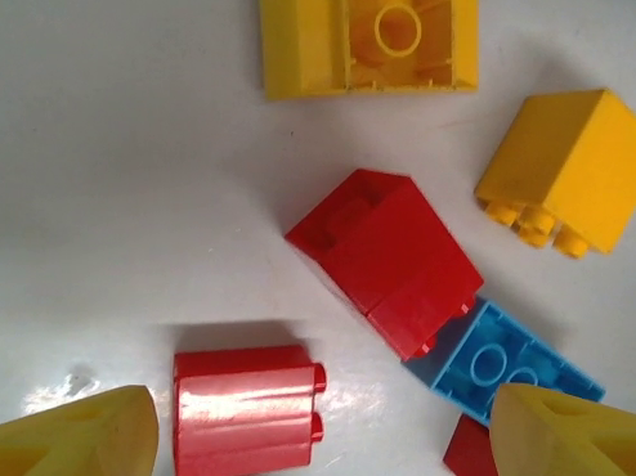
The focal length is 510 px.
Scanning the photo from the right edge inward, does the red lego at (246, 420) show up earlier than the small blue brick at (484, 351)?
no
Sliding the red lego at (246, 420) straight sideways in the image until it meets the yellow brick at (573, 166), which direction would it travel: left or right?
right
